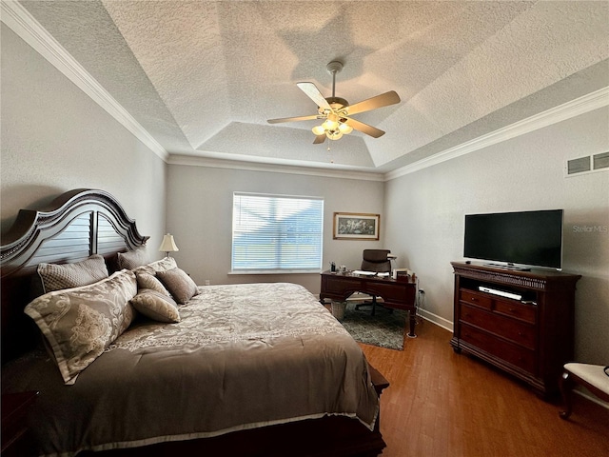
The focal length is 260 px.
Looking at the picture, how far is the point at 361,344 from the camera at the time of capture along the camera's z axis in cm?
318

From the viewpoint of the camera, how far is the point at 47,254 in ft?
5.26

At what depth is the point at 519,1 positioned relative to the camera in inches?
65.1

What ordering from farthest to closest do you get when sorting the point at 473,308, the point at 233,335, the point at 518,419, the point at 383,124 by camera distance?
the point at 383,124 > the point at 473,308 > the point at 518,419 > the point at 233,335

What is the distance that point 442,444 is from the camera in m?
1.71

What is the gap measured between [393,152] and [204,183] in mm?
3221

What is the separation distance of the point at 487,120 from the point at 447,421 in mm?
2881

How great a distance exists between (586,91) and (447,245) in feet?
7.05

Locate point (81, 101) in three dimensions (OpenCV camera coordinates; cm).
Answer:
(-177, -101, 203)

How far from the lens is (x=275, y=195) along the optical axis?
4801 mm

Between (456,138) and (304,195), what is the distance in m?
2.62

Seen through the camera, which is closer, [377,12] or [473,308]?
[377,12]

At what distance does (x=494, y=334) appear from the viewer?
8.55ft

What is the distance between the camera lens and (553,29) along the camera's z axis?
1.79 metres

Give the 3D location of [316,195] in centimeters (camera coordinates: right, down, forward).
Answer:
(23, -64, 500)

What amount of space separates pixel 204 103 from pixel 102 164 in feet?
3.91

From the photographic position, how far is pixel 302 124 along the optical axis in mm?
3641

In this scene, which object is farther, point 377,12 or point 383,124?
point 383,124

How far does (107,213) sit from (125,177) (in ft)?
2.34

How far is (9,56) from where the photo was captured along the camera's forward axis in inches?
55.9

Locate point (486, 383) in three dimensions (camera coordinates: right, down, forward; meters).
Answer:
(1.73, 1.47, 2.42)

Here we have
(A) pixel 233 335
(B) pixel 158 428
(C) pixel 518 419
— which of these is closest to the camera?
(B) pixel 158 428

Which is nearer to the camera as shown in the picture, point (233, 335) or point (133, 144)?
point (233, 335)
